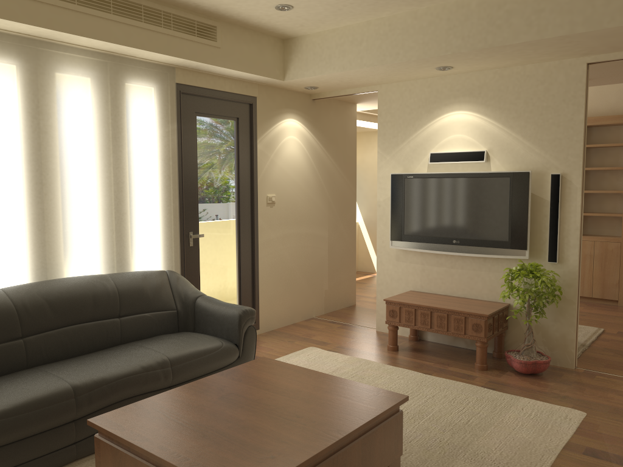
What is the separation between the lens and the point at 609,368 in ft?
15.1

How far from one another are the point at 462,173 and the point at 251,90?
222 centimetres

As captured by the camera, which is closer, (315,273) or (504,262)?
(504,262)

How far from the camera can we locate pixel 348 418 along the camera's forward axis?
253 centimetres

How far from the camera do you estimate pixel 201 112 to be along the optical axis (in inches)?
196

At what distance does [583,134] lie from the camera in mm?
4422

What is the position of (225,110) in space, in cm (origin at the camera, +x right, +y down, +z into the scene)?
(-83, -119, 520)

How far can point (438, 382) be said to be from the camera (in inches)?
169

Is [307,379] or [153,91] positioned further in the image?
[153,91]

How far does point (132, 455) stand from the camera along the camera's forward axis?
234 cm

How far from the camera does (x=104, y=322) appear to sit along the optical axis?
3.81m

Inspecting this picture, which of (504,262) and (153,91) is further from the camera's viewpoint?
(504,262)

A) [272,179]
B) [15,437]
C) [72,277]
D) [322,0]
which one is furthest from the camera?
[272,179]

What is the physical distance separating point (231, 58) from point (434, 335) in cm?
328

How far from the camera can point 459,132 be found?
16.7 ft

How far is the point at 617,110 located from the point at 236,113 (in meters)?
5.09

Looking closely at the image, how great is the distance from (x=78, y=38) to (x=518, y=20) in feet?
10.3

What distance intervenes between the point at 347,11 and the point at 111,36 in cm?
187

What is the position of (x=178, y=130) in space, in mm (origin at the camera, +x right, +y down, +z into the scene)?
(-1173, -910, 4762)

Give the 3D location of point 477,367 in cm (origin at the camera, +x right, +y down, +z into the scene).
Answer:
(141, 114, 459)

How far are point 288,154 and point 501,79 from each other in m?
2.30

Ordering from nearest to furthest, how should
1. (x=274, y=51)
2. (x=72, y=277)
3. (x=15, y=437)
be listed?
(x=15, y=437), (x=72, y=277), (x=274, y=51)

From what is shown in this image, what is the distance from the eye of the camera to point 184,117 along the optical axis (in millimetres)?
4834
